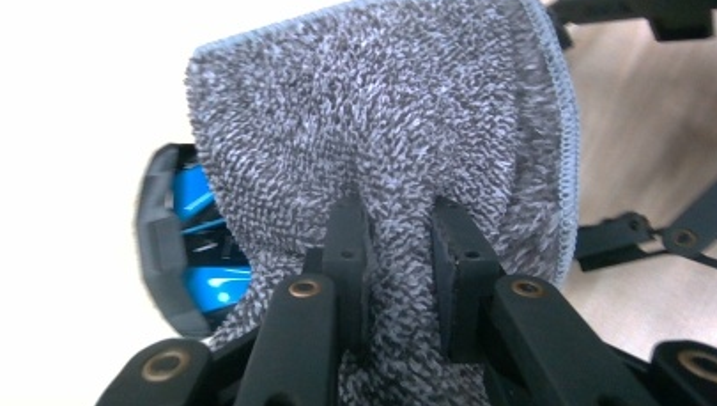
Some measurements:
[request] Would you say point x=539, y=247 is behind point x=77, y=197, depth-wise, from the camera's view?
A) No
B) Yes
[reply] A)
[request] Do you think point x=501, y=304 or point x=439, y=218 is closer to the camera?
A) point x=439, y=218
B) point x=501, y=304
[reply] B)
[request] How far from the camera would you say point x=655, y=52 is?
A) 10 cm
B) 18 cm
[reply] B)
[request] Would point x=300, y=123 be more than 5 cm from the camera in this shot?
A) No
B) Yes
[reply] B)
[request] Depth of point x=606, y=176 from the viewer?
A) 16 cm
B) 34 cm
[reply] A)
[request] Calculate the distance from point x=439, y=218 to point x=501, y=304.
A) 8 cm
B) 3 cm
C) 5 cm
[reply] B)
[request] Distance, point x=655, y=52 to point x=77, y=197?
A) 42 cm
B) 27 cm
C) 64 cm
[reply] B)
